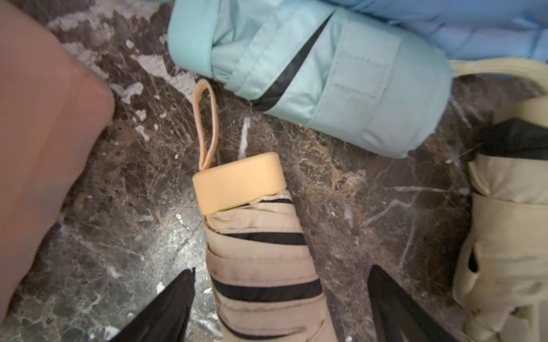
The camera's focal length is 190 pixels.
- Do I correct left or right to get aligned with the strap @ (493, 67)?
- Looks like right.
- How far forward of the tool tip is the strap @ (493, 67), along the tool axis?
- 0.071 m forward.
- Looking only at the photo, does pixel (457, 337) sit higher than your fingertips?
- No.
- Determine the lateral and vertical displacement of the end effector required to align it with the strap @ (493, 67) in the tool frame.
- You'd move 0.131 m right and 0.089 m up.
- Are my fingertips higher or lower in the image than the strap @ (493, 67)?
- In the image, the fingertips appear lower than the strap @ (493, 67).
